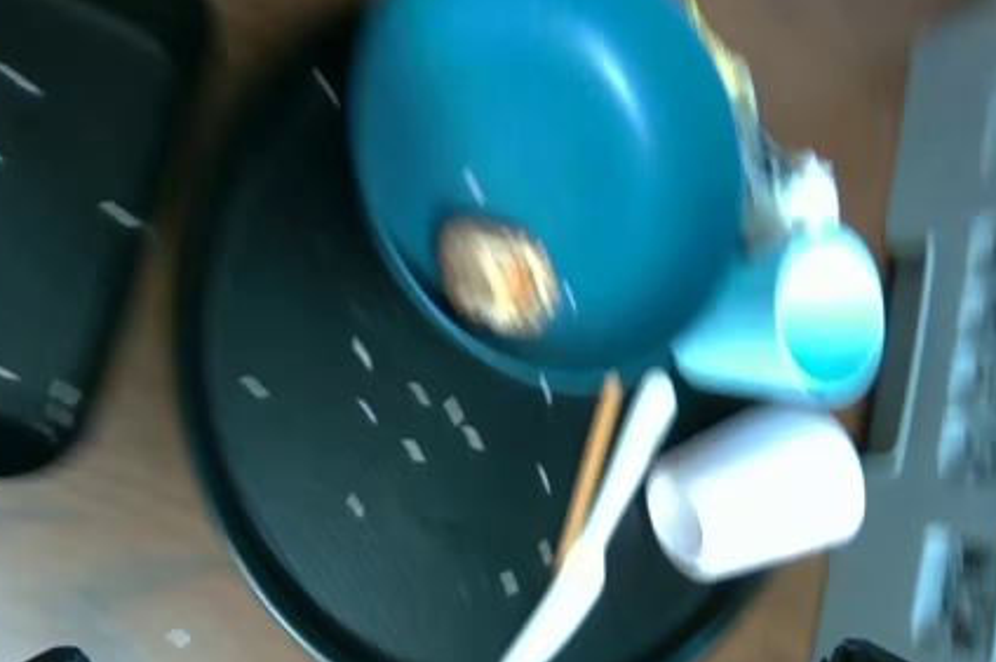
Q: In this image, is the white cup at (759,484) narrower than 6 cm?
A: nope
Q: How far does the large dark blue bowl at (539,104) lie from the point of view of this shot?
A: 37 cm
Q: How far from the white cup at (759,484) is the white spoon at (576,588)?
A: 10 cm
